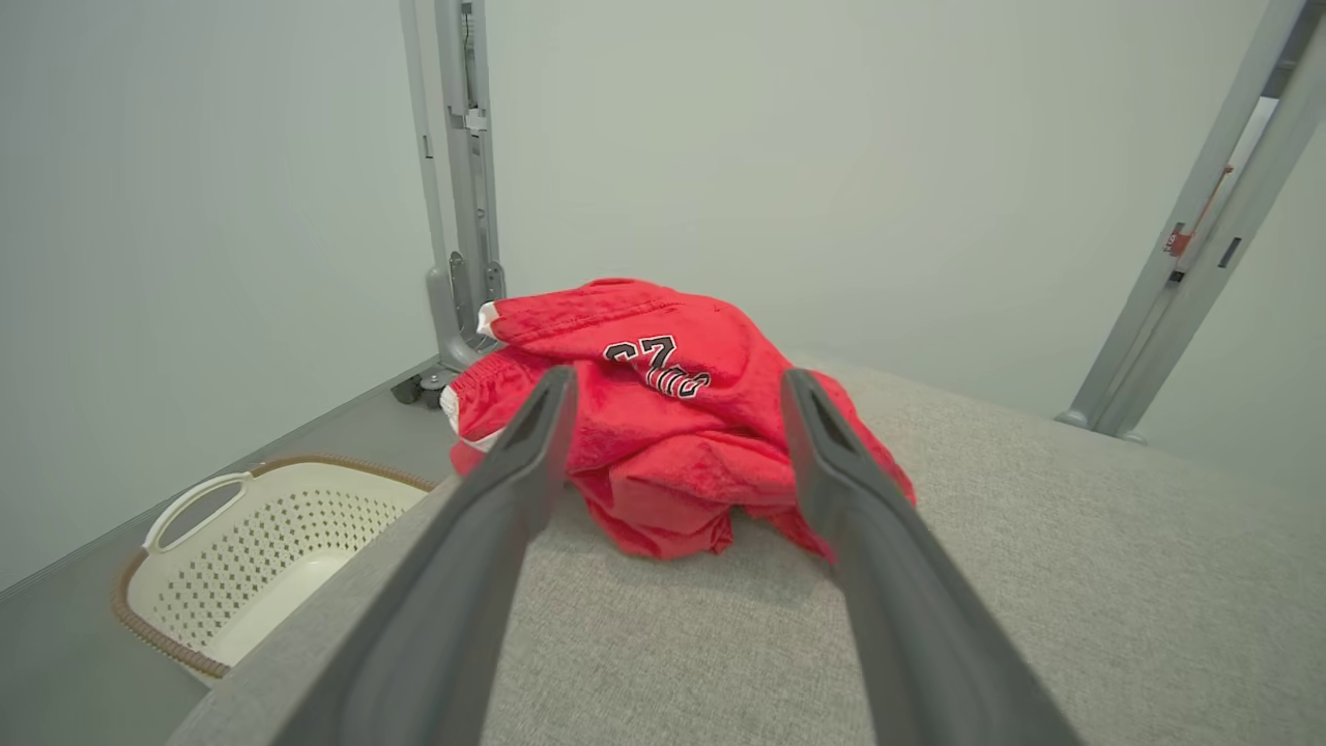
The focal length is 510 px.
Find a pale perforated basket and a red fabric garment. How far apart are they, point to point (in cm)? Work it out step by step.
Pale perforated basket: at (209, 589), depth: about 57.2 cm
Red fabric garment: at (679, 443), depth: about 21.9 cm
Offset in the image plane: about 59.6 cm
Depth offset = 57.2 - 21.9 = 35.3 cm
Distance = sqrt(offset in the image plane^2 + depth offset^2) = sqrt(59.6^2 + 35.3^2) = 69.3 cm
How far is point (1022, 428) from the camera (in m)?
0.383
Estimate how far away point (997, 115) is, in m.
0.575
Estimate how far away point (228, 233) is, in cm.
58.2
